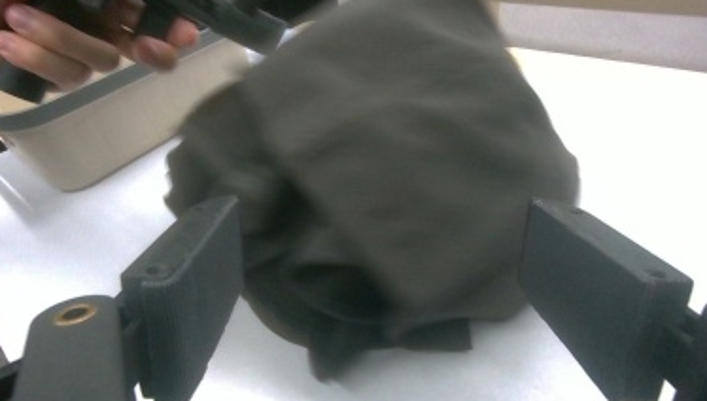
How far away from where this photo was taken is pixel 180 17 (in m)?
0.229

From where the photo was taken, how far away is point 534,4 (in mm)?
1635

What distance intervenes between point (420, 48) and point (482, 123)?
4.7 centimetres

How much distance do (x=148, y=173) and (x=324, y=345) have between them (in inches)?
11.14

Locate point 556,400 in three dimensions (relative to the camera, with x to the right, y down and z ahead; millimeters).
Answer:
(99, 97, 203)

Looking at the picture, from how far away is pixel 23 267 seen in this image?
314 mm

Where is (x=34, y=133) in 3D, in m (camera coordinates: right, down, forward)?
(-0.263, -0.055, 0.329)

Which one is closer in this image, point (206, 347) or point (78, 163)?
point (206, 347)

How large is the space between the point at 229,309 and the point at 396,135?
107 millimetres

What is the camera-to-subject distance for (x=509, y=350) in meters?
0.224

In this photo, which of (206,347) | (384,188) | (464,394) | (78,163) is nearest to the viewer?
(206,347)

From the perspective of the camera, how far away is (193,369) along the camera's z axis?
71mm

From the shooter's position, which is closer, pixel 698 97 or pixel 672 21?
pixel 698 97

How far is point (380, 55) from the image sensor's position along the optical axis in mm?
191

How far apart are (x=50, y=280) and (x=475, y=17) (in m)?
0.339

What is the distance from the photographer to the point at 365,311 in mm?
177

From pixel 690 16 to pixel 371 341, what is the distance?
1.856 meters

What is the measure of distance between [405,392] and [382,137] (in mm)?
133

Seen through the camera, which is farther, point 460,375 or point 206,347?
point 460,375

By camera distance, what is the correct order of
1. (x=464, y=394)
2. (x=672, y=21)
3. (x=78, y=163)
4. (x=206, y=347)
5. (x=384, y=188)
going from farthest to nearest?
(x=672, y=21), (x=78, y=163), (x=464, y=394), (x=384, y=188), (x=206, y=347)

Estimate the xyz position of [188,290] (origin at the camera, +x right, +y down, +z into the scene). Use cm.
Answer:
(-2.8, 1.5, 6.8)

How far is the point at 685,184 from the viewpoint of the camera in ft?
0.985

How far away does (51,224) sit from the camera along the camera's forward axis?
1.152 ft
